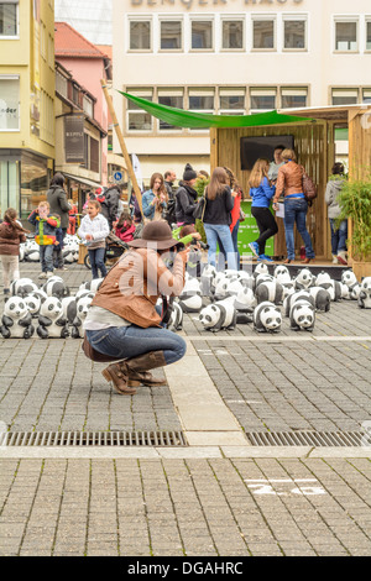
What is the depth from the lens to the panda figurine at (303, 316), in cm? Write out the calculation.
Edge pixels: (302, 300), (302, 330)
True size across the line of sight ≈ 34.2 cm
Size in pixels = 330 − 300 = 30 px
Focal length ≈ 1140 px
Depth = focal length × true size / size in pixels = 1140 × 34.2 / 30 = 1299.6 cm
